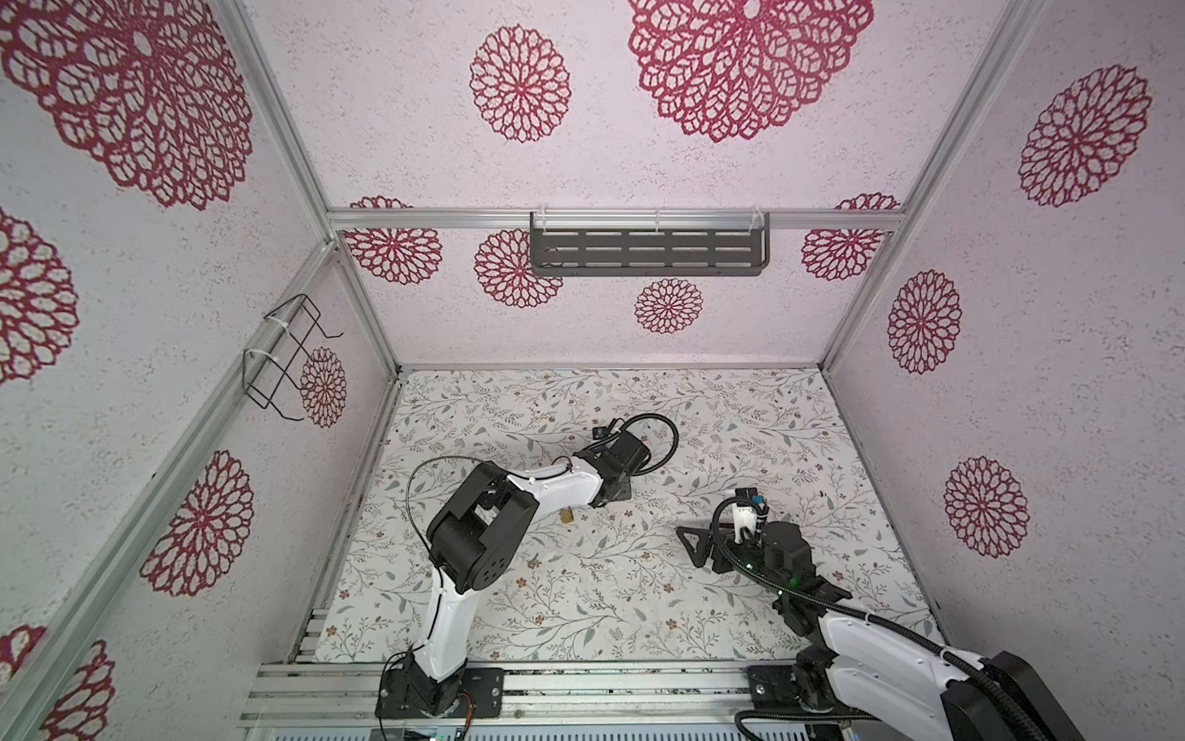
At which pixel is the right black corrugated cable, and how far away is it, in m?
(927, 643), 0.505 m
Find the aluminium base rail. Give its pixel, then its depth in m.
(663, 694), 0.767 m
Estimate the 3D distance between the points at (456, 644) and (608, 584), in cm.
32.5
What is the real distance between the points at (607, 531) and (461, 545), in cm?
46.3
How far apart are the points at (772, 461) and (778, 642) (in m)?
0.391
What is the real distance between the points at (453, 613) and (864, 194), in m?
1.065
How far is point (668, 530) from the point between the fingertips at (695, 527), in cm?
9.2
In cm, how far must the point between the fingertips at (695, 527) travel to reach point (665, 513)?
10.7
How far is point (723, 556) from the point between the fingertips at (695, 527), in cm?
10.9
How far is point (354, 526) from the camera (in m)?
0.964
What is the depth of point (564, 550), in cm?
91.8
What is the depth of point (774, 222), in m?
0.928
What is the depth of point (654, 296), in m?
1.129
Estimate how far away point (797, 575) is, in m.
0.666
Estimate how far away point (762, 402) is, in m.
1.163
